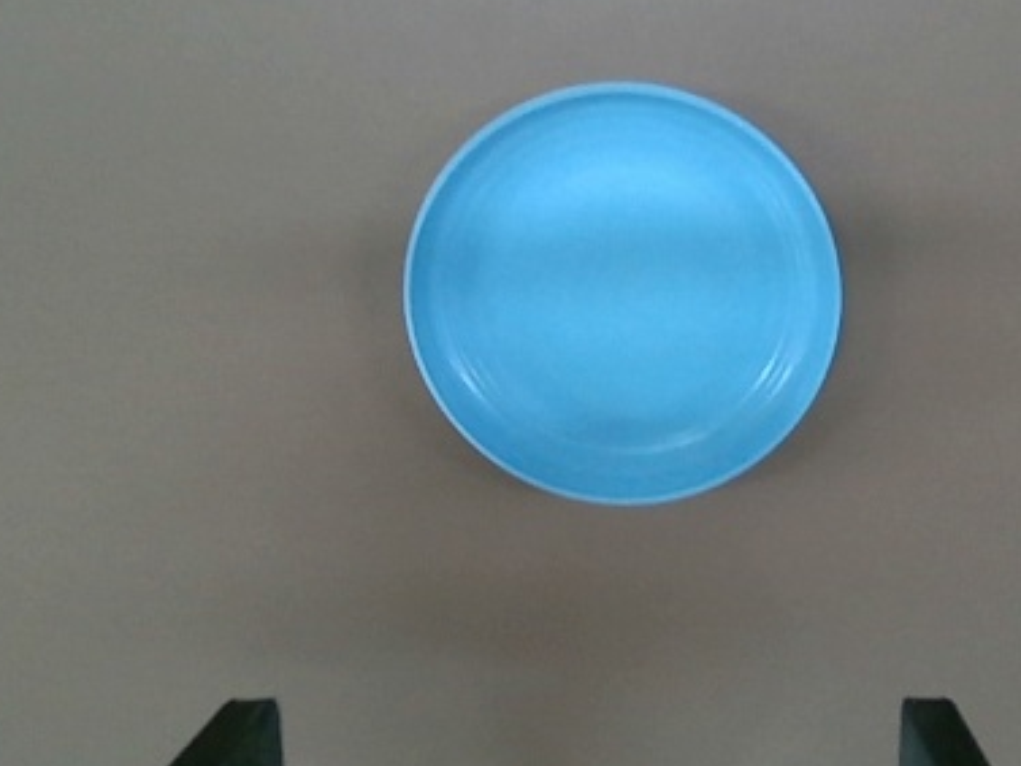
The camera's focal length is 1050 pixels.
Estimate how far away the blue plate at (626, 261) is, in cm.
48.0
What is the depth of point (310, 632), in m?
0.55
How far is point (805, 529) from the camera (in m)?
0.54
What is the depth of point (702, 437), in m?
0.51
